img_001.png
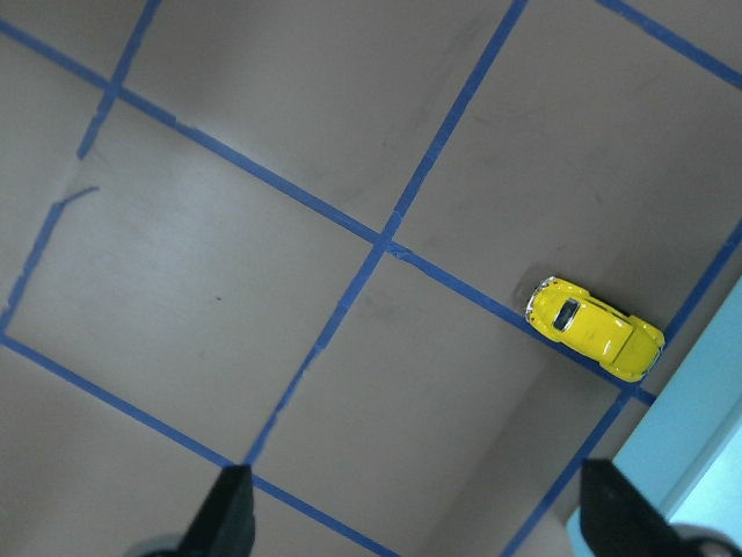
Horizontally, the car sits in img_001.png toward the right.
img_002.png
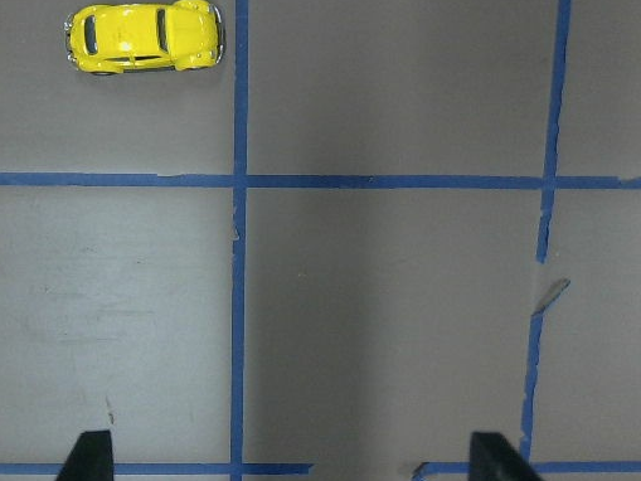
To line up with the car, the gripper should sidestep left.
